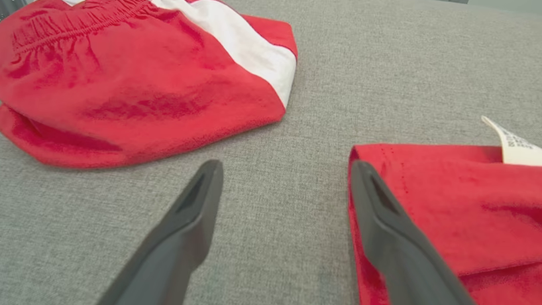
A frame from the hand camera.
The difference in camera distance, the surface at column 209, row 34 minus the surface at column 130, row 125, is 2.9cm.
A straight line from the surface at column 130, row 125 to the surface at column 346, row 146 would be 11.9cm long.
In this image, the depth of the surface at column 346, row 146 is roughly 18.8cm.
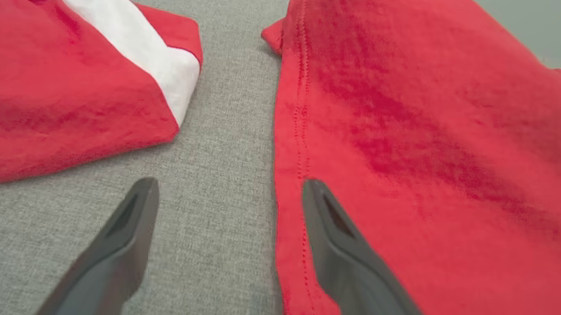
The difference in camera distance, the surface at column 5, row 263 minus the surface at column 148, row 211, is 2.7cm.
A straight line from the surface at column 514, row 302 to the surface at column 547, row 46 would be 74.0cm long.
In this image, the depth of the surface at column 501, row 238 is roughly 18.1cm.
